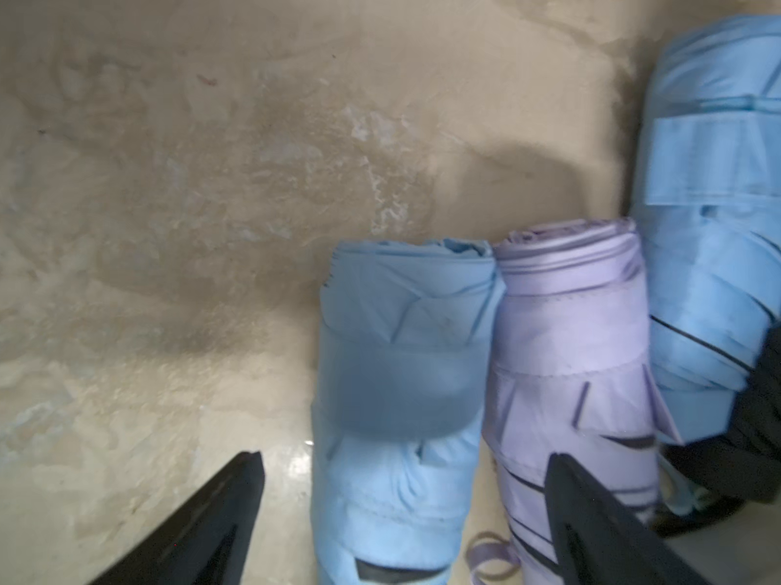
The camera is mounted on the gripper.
### Tool frame: the end blue umbrella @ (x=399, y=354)'s up/down offset from the tool axis?
up by 1.2 in

### what sideways move puts the gripper in line with the end blue umbrella?
left by 0.1 in

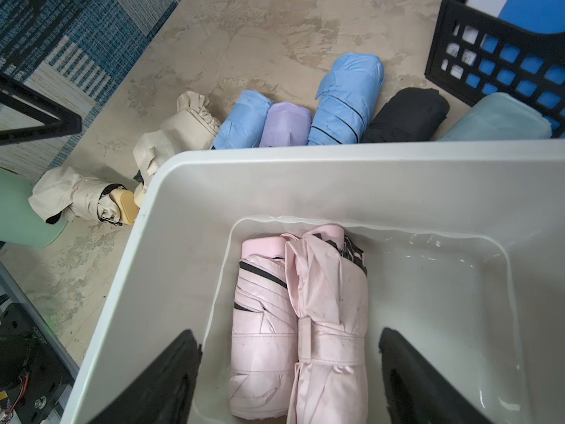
### what sideways move puts the gripper in line with the pink umbrellas @ (x=265, y=329)?
left by 0.9 in

